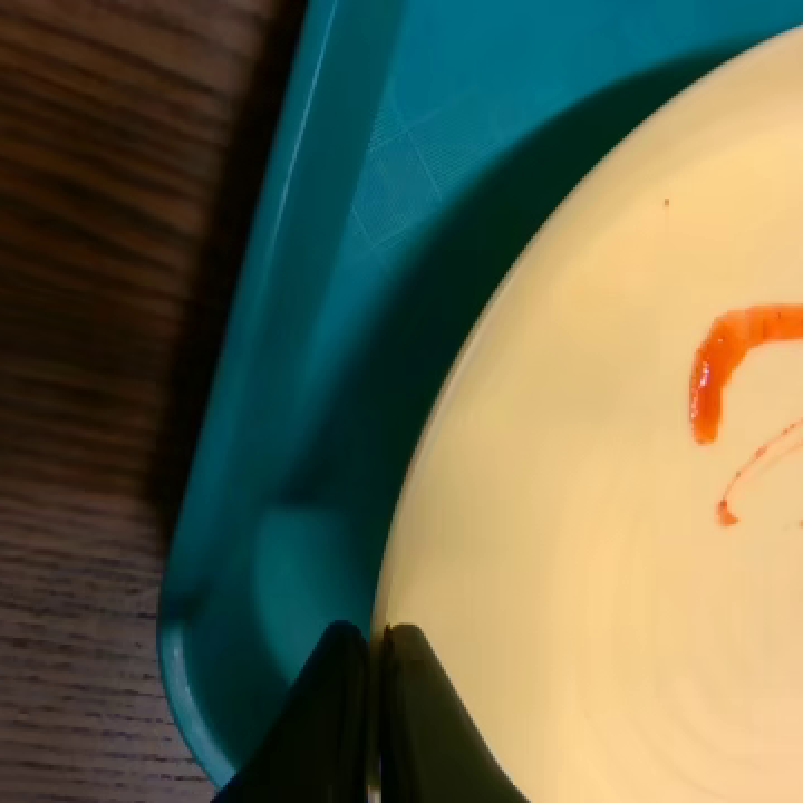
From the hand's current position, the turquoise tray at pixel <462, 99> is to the right.
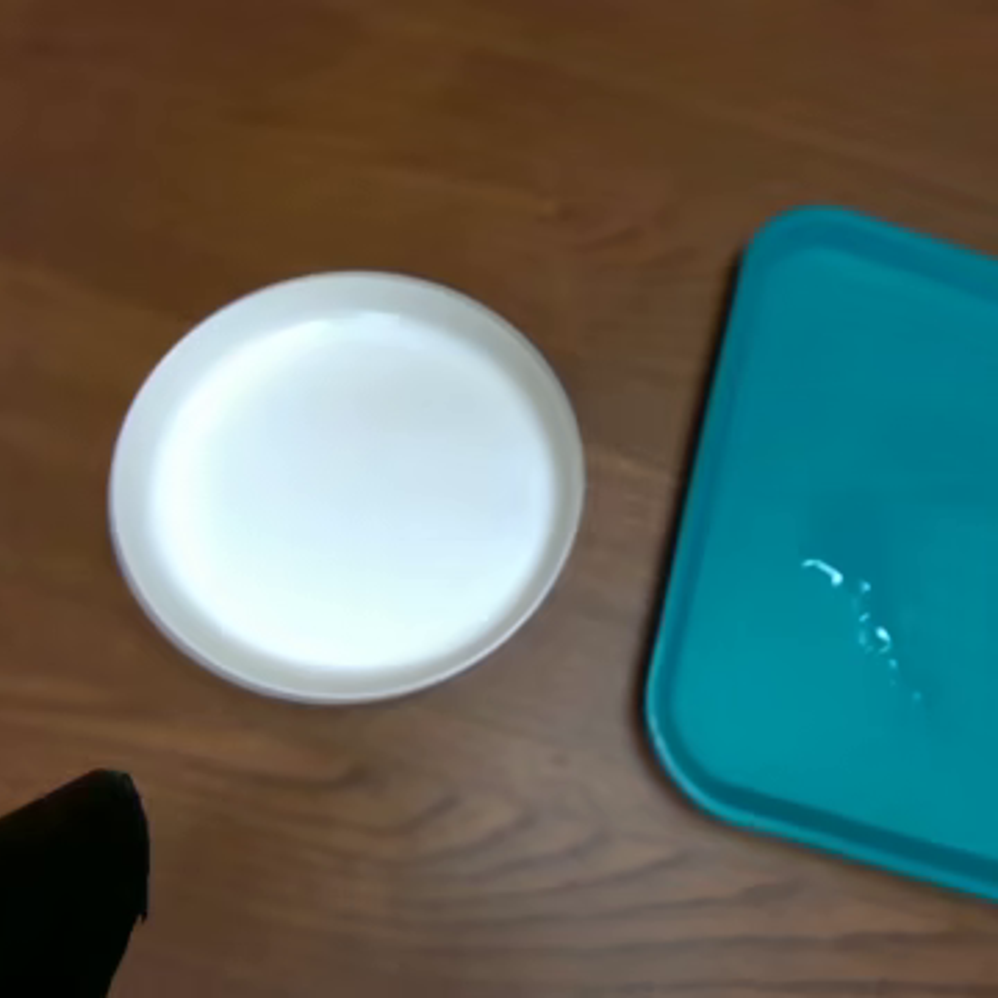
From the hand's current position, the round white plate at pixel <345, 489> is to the left.
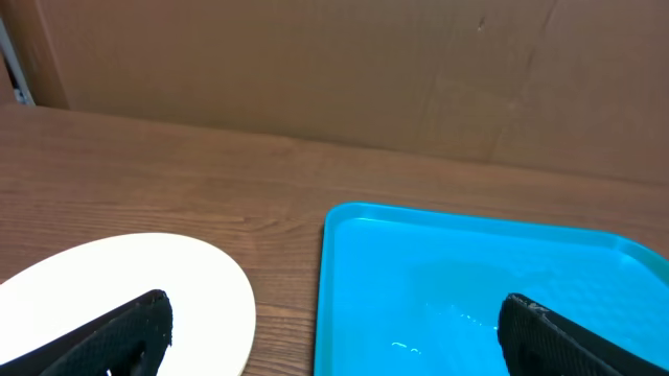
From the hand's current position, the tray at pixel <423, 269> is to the right.
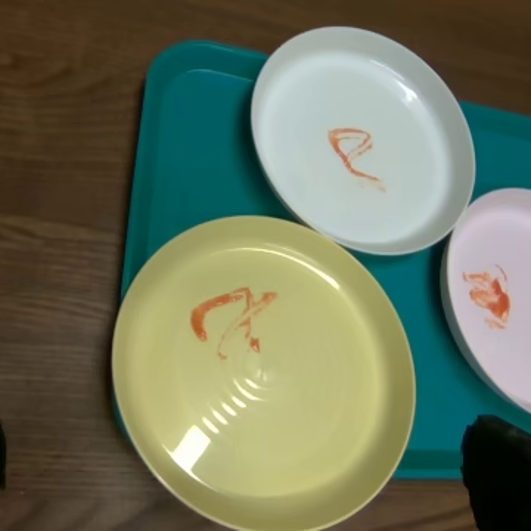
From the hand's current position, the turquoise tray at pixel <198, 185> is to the left.
